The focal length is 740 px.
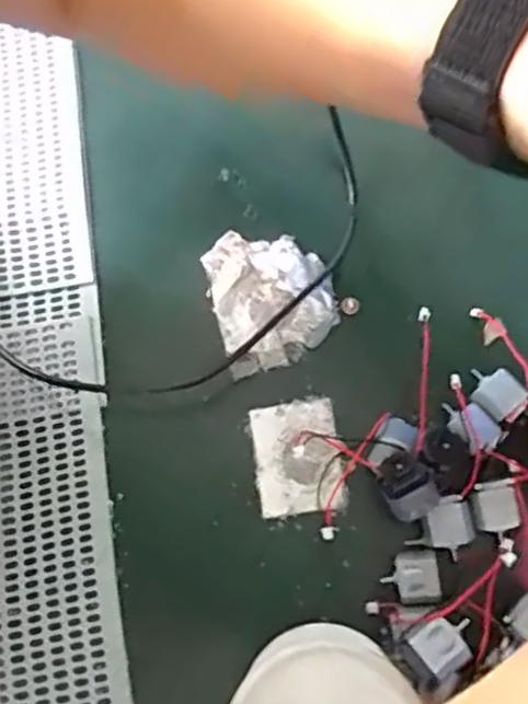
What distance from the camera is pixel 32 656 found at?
30.1 centimetres

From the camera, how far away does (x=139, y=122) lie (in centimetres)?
36.8

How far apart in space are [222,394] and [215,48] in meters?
0.14

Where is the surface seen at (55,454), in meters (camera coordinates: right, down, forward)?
(-0.090, 0.044, 0.324)

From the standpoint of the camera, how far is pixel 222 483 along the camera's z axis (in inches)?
15.89

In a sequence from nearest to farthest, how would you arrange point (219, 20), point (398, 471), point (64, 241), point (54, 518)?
point (219, 20) → point (398, 471) → point (54, 518) → point (64, 241)

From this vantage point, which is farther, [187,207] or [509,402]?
[187,207]

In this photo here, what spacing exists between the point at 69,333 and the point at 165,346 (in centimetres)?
4.5

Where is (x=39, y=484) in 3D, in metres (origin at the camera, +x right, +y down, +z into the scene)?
(-0.096, 0.056, 0.320)

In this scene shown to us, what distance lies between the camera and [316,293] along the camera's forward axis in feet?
1.09

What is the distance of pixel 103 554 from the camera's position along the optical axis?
0.31 metres

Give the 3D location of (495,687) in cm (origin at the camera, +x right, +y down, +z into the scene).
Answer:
(4.2, 6.0, 13.5)

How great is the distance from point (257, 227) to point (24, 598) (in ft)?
0.62

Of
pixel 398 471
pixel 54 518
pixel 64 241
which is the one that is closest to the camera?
pixel 398 471

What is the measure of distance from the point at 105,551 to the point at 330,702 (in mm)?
120

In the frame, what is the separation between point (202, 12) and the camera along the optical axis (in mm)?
241

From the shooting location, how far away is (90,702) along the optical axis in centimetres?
29.6

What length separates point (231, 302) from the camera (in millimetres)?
336

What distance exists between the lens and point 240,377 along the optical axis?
32.8 cm

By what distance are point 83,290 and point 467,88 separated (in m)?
0.21

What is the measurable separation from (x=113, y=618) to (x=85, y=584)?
0.70 inches

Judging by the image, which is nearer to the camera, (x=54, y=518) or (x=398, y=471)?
(x=398, y=471)
